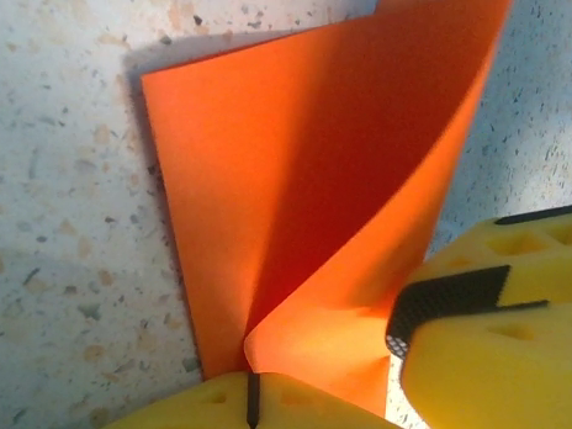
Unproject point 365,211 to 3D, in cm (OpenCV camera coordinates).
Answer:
(1.6, -0.1, 9.9)

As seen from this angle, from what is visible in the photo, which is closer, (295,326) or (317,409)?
(317,409)

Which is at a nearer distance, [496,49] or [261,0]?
[261,0]

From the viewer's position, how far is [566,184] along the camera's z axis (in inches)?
9.02

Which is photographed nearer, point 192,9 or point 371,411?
point 192,9

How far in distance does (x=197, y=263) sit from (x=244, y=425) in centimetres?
2.5

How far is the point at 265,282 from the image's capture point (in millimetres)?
88

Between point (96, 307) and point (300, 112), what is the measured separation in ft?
0.15

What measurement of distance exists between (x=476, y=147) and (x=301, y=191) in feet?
0.27

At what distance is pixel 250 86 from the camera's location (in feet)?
0.25

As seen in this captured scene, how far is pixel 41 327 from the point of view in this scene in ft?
0.20

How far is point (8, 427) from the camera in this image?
60mm

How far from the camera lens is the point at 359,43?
90mm

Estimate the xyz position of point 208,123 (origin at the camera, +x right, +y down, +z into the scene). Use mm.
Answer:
(-12, -14, 72)

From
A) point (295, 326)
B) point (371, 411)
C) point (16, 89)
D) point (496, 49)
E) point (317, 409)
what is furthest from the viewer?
point (496, 49)

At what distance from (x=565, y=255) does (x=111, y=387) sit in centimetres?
8.6

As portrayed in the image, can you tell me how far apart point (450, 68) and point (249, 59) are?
0.05 m

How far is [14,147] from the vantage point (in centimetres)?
5.4

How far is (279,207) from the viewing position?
0.09 meters

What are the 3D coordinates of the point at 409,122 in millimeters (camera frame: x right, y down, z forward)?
(25, -19, 102)

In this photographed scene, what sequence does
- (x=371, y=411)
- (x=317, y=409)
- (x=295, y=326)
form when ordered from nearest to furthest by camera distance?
(x=317, y=409), (x=295, y=326), (x=371, y=411)

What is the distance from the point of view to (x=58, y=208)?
0.06 m

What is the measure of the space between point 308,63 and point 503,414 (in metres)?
0.06
